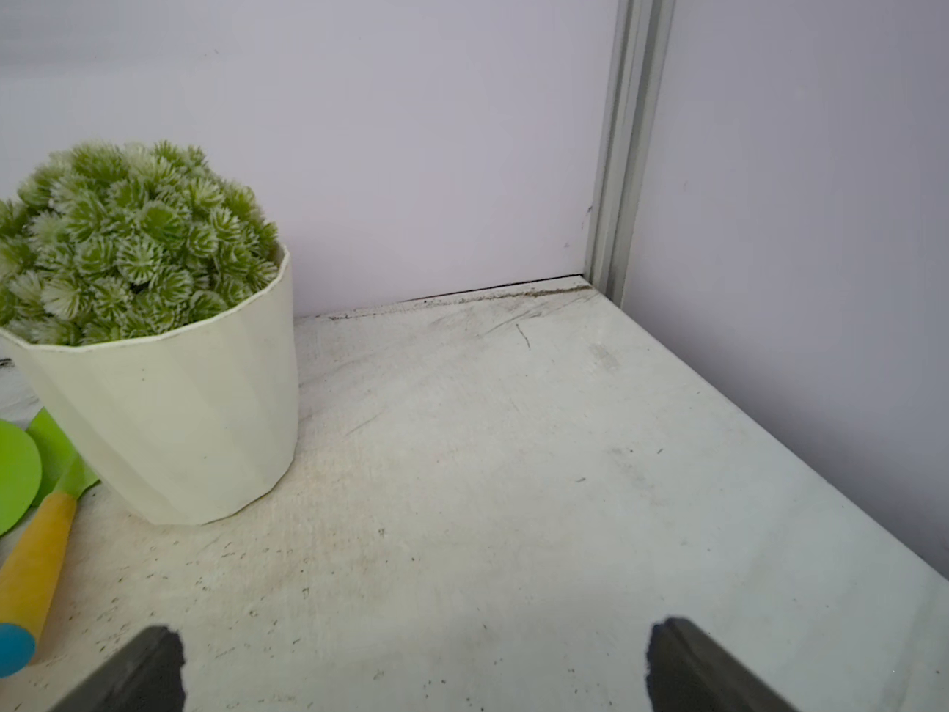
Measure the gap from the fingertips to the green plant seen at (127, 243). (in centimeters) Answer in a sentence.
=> I estimate 19.8 cm.
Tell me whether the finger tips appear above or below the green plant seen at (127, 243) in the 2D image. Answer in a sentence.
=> In the 2D image, the finger tips are below the green plant seen at (127, 243).
